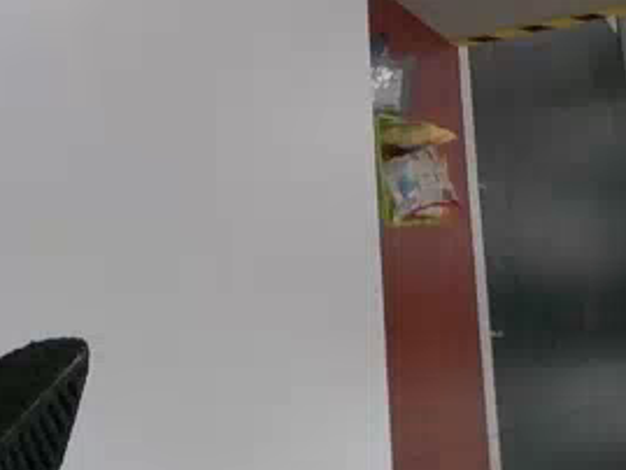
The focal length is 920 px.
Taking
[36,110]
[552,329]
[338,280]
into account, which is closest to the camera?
[36,110]

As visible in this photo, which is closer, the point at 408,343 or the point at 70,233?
the point at 70,233

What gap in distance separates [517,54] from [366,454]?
3762 mm

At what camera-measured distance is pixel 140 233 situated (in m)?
0.39

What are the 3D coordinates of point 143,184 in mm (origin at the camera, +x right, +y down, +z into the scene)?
(-69, -22, 396)

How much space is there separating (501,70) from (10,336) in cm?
366.4

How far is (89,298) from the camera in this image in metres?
0.36

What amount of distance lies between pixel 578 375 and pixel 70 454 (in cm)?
421.6

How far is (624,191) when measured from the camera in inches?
231.65

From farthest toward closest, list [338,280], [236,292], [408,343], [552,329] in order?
[552,329] → [408,343] → [338,280] → [236,292]

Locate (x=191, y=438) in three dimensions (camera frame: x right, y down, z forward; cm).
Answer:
(-4.8, 8.3, 40.6)

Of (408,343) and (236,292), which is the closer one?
(236,292)

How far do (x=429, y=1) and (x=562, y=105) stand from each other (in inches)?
84.02

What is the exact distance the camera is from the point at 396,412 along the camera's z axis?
2565 millimetres

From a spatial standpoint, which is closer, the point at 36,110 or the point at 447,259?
the point at 36,110

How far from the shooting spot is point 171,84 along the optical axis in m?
0.42

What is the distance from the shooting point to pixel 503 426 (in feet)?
10.92

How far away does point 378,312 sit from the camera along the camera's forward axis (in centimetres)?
56.2

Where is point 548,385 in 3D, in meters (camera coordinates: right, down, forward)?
(0.983, 0.626, 3.847)

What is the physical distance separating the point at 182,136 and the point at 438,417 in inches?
98.19

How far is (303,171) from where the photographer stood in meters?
0.51

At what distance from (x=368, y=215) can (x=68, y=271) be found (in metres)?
0.25

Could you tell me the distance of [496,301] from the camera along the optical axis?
11.267ft
